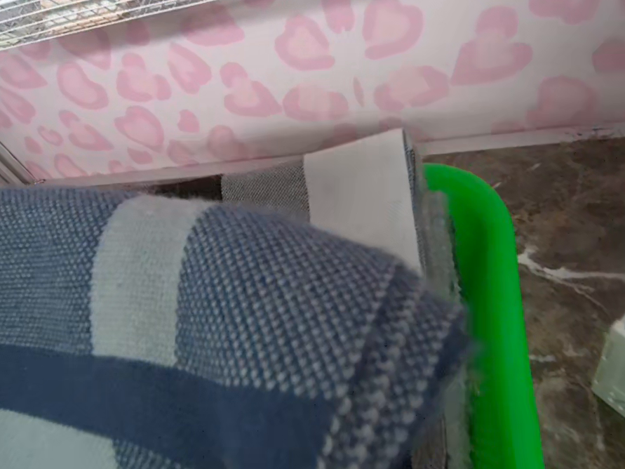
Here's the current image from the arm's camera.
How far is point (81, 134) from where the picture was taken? It's about 65.7 centimeters away.
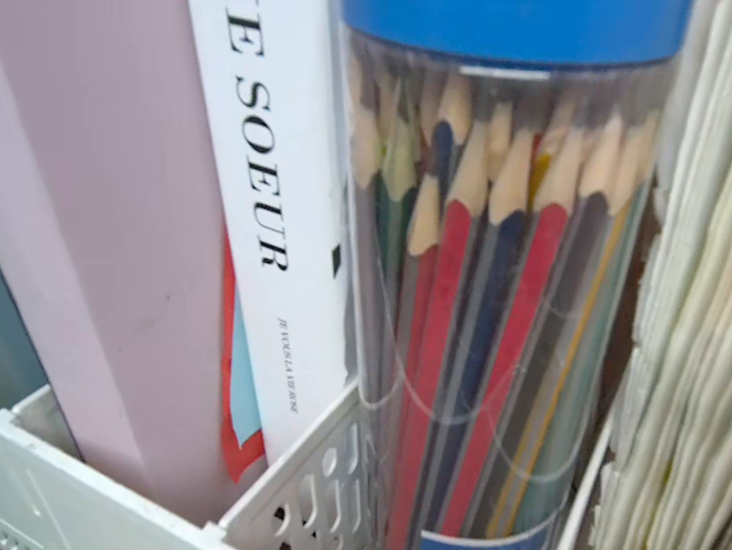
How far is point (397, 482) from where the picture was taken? It's about 15.6 centimeters away.
